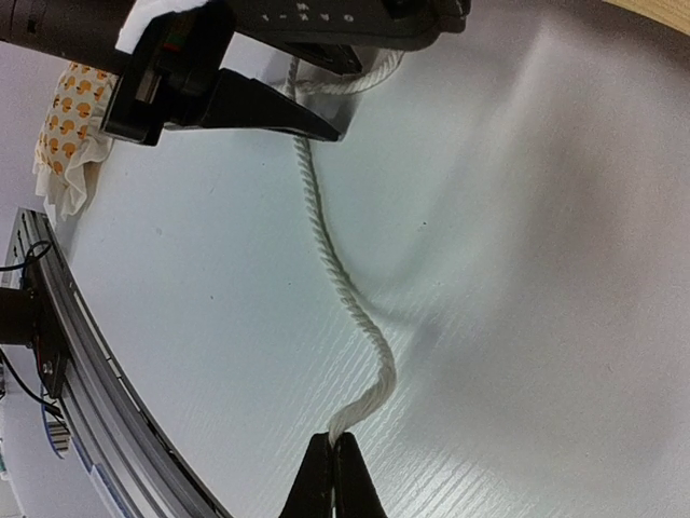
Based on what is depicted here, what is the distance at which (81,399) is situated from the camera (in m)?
0.259

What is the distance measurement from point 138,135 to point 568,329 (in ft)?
0.522

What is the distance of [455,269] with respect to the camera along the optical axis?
0.139 meters

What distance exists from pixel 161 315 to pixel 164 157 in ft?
0.386

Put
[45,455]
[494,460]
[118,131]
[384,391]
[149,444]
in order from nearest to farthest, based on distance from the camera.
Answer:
[118,131] < [494,460] < [384,391] < [149,444] < [45,455]

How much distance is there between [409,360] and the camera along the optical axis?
0.143 m

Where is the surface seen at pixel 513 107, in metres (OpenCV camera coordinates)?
(0.074, -0.064, 0.135)

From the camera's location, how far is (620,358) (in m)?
0.103

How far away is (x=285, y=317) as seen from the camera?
0.175m

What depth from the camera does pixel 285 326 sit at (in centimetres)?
17.4

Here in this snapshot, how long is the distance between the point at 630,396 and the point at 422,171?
0.405 ft

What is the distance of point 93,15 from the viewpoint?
0.265ft

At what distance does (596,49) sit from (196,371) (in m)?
0.267

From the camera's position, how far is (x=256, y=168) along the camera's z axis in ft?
0.654

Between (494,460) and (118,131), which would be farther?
(494,460)

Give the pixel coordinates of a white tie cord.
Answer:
[319, 228]

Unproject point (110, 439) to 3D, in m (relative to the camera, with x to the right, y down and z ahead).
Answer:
(-0.177, 0.140, 0.229)
